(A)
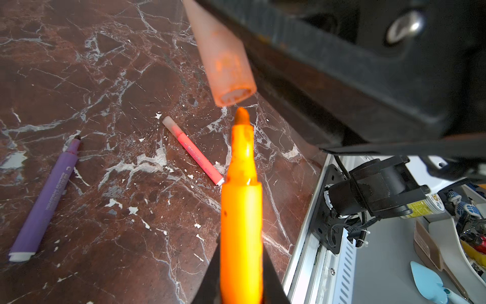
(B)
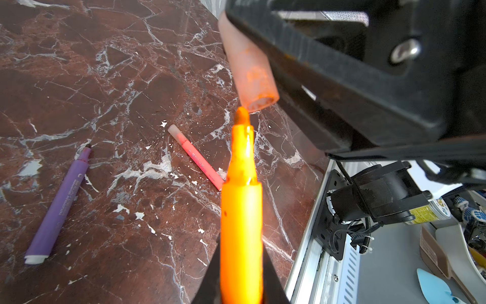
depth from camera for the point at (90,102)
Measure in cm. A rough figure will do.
25 centimeters
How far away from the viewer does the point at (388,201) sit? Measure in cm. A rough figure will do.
27 centimeters
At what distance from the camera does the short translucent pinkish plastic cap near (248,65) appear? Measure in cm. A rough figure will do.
7 centimeters
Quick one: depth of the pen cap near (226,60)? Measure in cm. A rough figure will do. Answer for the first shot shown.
6 centimeters
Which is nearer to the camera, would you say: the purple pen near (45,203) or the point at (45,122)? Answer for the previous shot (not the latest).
the purple pen near (45,203)
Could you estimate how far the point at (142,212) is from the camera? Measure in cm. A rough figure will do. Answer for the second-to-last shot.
21 centimeters
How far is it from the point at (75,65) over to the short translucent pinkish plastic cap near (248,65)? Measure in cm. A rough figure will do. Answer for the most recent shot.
35 centimeters
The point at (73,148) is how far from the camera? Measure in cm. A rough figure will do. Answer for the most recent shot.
22 centimeters
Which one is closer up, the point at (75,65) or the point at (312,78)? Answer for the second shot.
the point at (312,78)
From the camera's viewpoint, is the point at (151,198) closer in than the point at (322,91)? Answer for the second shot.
no
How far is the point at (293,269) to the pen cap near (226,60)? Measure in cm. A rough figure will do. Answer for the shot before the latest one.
31 centimeters
